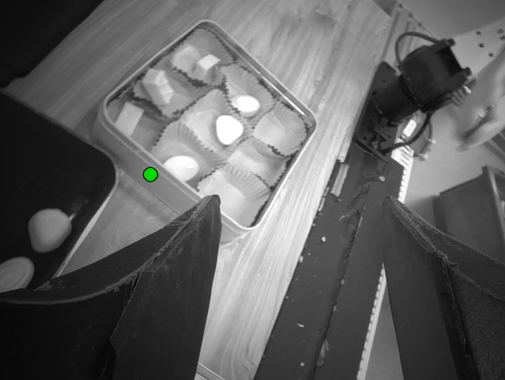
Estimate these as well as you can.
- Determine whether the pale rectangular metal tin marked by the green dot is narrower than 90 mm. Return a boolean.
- false
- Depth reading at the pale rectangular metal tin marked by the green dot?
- 376 mm
